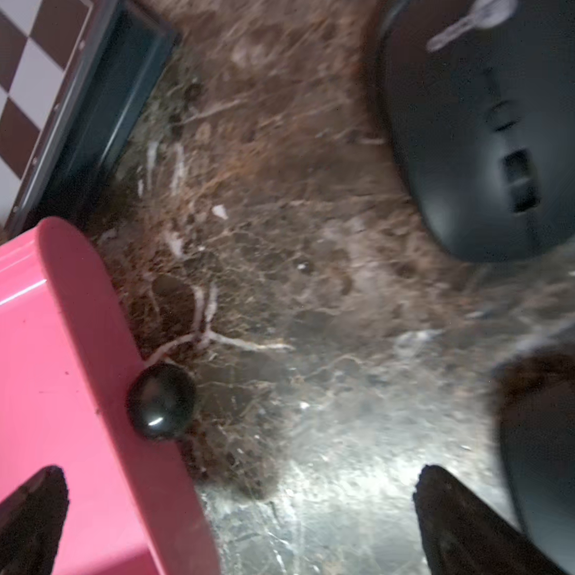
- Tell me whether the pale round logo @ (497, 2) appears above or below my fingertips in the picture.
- In the picture, the pale round logo @ (497, 2) is above the fingertips.
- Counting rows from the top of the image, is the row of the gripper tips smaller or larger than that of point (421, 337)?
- The row number is larger for the gripper tips.
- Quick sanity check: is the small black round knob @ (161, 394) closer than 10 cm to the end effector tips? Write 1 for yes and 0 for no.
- 1
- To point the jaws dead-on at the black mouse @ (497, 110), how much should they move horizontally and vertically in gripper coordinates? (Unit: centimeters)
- In the tool frame, pointing the fingers straight at the black mouse @ (497, 110) calls for a shift of 7.5 cm to the right and 8.4 cm up.
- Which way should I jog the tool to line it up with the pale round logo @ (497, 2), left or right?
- Going by the photo, right.
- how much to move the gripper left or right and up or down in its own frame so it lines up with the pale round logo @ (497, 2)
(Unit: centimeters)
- Move the gripper 7.1 cm to the right and 11.0 cm up.
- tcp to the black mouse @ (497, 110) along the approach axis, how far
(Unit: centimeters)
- Around 5.0 cm forward.
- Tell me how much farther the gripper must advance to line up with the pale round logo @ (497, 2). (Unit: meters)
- Roughly 0.057 m.
